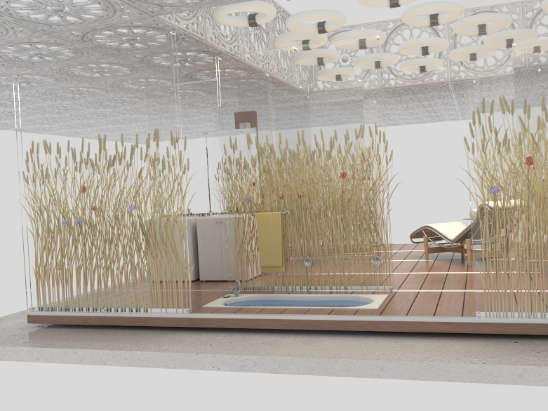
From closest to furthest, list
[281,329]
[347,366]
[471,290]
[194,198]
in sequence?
[347,366] → [281,329] → [471,290] → [194,198]

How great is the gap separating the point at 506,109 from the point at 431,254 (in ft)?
16.0

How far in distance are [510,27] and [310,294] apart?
3137mm

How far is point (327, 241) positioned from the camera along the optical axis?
21.5ft

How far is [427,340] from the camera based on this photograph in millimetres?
4984

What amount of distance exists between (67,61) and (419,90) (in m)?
7.36

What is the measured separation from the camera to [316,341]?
5142 mm

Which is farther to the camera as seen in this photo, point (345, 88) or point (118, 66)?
point (345, 88)

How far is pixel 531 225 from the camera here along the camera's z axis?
15.6 ft

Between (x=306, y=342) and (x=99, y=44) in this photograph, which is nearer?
(x=306, y=342)

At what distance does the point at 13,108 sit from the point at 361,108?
7134 millimetres

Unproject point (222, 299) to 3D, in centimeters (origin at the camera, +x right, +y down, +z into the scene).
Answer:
(-53, 96, 639)

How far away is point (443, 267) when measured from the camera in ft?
25.9

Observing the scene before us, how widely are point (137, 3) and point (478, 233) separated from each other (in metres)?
3.45

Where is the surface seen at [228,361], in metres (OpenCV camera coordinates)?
(-0.36, 1.22, 4.86)

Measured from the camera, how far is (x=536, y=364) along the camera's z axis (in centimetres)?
421

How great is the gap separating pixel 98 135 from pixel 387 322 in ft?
10.4

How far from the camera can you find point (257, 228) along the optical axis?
669 centimetres

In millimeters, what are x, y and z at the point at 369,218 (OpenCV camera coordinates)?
(977, 133, 6402)

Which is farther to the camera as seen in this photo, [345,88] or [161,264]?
[345,88]

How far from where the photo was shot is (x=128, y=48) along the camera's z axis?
19.0 feet

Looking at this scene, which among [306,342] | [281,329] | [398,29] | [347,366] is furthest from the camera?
[398,29]

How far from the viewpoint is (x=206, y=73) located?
346 inches
